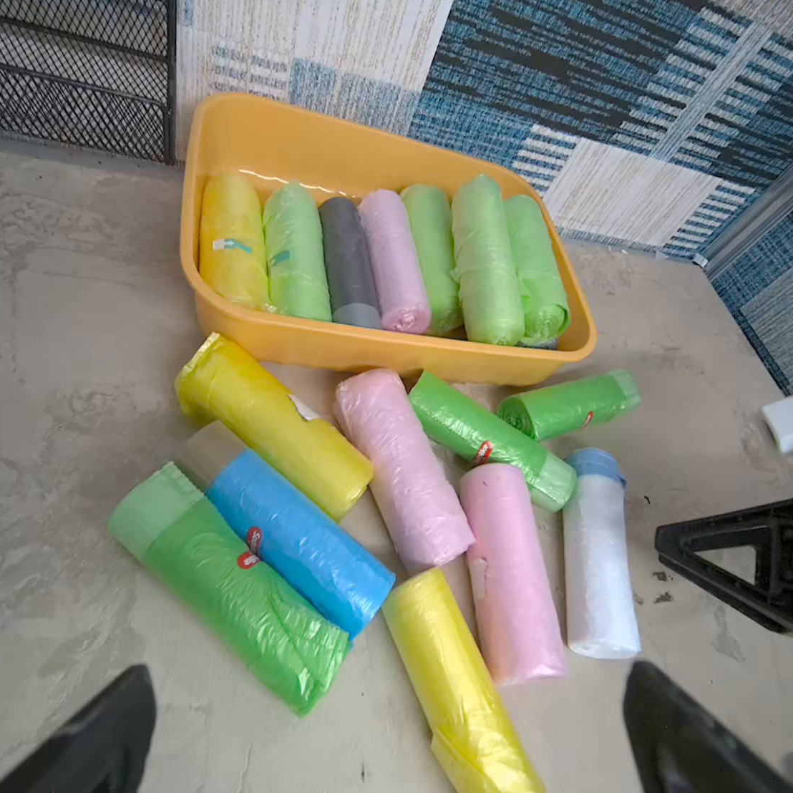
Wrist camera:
Approaching the bright green roll @ x=298, y=283 to sweep it apart from the pink roll @ x=512, y=599: come at it from the right or left, in camera terms?
Answer: right
To swap the pink roll @ x=512, y=599 and the bright green roll @ x=298, y=283, which way should someone at the camera slide the pink roll @ x=512, y=599, left or right?
Answer: left
If y grows downward from the top of the photo, does the bright green roll @ x=298, y=283 have a bigger y than the pink roll @ x=512, y=599?
Answer: no
In a y-up frame laid over the photo, is the y component of the offset vector from the bright green roll @ x=298, y=283 toward the pink roll @ x=512, y=599 negative or positive?
Answer: negative
